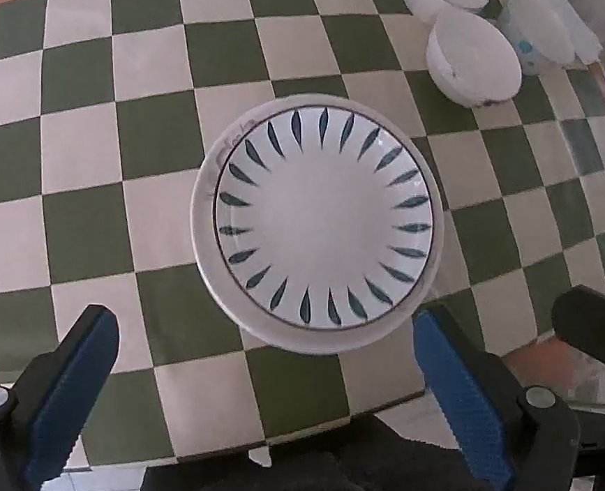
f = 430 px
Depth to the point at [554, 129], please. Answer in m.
0.485 m.
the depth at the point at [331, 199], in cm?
35.5 cm.
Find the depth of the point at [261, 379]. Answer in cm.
35.1 cm.
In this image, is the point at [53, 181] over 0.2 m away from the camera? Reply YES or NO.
YES.
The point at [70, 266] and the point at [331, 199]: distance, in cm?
23.0 cm.
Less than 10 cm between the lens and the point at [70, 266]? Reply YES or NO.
NO.
